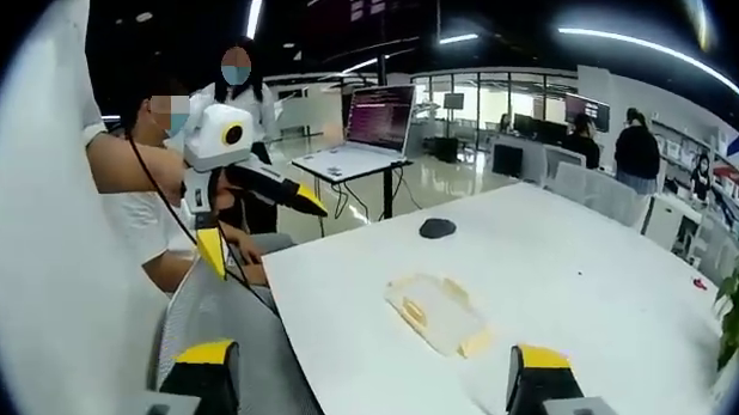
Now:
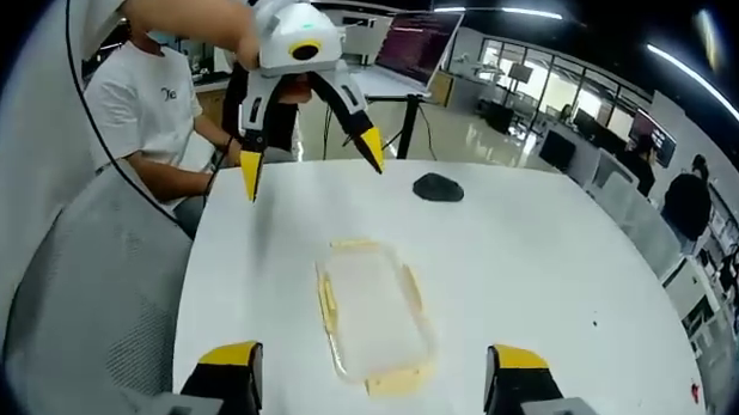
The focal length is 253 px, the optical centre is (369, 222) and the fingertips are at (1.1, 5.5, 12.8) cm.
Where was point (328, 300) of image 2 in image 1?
[414, 312]
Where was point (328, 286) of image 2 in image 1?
[410, 304]
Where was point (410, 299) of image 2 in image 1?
[456, 297]
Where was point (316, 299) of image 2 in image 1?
[399, 318]
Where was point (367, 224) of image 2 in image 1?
[402, 266]
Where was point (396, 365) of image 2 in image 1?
[470, 334]
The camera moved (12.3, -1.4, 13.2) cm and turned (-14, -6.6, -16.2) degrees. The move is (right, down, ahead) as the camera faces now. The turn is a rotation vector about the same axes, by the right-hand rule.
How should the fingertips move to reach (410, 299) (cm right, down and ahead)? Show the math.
Match in image 1: (456, 297)
Lens distortion: too large to triangulate
Depth ≈ 29.3 cm
Right of the camera ≈ 5.0 cm
Down from the camera ≈ 9.3 cm
From the fingertips = (right, down, depth) - fingertips = (5.0, 9.3, 29.3) - (1.1, 5.5, 12.8) = (3.9, 3.8, 16.5) cm
Between the fingers? no
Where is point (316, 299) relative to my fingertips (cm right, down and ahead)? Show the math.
Match in image 1: (399, 318)
Lens distortion: small
With the camera's turn undone = (399, 318) rotated by (14, 6.6, 16.2) degrees = (408, 262)
Disparity in x = 408 - 316 = 92 px
Pixels from centre = 408 - 369 = 39 px
Depth = (focal length * move right - pixels from centre * move ahead) / disparity = (253 * 12.3 - 39 * 13.2) / 92 = (3111.9 - 514.8) / 92 = 2597.1 / 92 = 28.2 cm
Right of the camera ≈ -6.3 cm
Down from the camera ≈ 9.1 cm
From the fingertips = (right, down, depth) - fingertips = (-6.3, 9.1, 28.2) - (1.1, 5.5, 12.8) = (-7.4, 3.6, 15.4) cm
Between the fingers? no
